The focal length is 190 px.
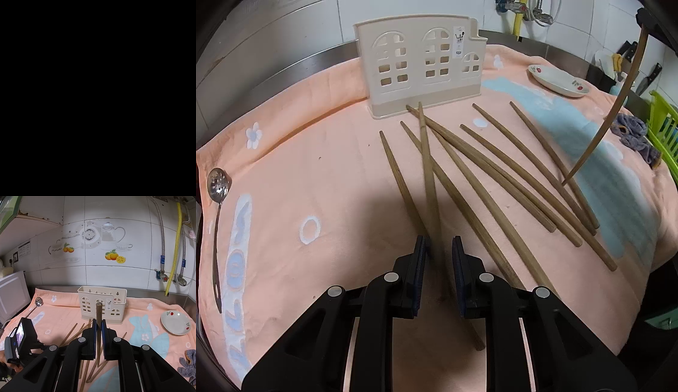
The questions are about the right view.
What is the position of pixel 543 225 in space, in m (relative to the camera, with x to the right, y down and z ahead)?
(0.090, 0.026, 0.140)

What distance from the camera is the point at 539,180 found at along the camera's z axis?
17.0 centimetres

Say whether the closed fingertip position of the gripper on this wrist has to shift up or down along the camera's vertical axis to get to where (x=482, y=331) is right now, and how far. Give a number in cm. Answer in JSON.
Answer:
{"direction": "down", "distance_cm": 5.3}

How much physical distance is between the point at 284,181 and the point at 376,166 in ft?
0.417

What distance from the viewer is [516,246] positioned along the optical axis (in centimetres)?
13.0

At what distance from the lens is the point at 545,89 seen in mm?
346

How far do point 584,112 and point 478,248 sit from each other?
16.22 inches

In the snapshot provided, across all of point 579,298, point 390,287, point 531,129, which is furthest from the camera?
point 531,129

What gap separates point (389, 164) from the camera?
0.180 metres

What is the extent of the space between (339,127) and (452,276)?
24.1 cm

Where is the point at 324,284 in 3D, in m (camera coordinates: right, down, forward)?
(-0.085, 0.067, 0.109)

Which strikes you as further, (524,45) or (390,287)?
(524,45)

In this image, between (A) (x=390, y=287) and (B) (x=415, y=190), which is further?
(B) (x=415, y=190)

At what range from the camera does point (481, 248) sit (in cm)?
12.9

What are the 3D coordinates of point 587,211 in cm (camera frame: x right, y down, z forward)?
(15.2, 1.7, 14.5)

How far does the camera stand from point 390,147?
7.76 inches

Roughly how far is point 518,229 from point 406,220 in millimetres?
90

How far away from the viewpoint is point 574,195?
16.0 centimetres

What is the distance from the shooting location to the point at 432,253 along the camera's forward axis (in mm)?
128

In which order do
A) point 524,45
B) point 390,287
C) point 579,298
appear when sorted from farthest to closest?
point 524,45
point 579,298
point 390,287

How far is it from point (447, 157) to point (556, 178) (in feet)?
0.404

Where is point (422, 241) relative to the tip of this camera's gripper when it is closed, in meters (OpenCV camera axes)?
(-0.010, -0.006, -0.016)

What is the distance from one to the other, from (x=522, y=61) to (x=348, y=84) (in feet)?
1.470

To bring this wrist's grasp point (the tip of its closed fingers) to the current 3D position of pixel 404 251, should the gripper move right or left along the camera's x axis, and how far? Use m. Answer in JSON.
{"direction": "left", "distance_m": 0.025}

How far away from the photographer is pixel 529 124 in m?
0.230

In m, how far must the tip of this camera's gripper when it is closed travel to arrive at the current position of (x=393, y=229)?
0.036

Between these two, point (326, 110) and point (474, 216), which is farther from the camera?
point (326, 110)
